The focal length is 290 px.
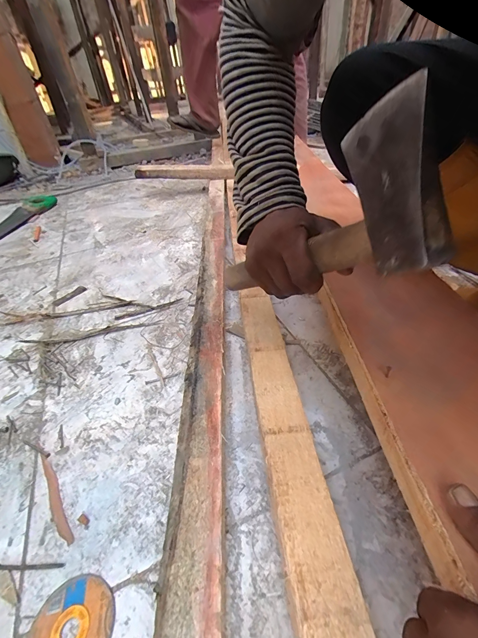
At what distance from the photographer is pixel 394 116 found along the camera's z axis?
177 millimetres

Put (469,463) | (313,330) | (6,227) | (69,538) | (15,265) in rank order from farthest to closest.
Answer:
1. (6,227)
2. (15,265)
3. (313,330)
4. (69,538)
5. (469,463)

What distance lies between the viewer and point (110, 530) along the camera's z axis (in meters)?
0.307

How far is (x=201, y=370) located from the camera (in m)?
0.414

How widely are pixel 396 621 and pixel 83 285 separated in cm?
73.3

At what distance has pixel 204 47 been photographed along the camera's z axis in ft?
3.798

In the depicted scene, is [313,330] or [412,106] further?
[313,330]

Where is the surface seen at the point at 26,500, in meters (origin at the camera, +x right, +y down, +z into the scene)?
(-0.241, 0.206, 0.334)

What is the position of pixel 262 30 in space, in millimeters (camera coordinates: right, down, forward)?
(24, -297, 302)

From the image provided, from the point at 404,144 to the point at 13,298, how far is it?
762 mm

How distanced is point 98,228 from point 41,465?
786mm

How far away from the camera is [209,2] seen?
1.076 meters

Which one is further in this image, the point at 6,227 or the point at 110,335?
the point at 6,227

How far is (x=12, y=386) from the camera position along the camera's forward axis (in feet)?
1.510

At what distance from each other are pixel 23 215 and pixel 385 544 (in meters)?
1.322

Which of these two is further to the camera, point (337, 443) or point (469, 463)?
point (337, 443)

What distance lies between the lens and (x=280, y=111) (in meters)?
0.332

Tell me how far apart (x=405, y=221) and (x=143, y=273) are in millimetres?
627

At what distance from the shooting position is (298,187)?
0.329m

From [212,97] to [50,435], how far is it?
1.454 meters

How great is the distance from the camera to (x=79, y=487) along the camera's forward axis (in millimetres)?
342

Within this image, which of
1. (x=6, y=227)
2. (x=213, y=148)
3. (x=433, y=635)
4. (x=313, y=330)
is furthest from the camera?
(x=213, y=148)

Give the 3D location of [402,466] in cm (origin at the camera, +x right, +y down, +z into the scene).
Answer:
(13.2, 11.9, 23.7)
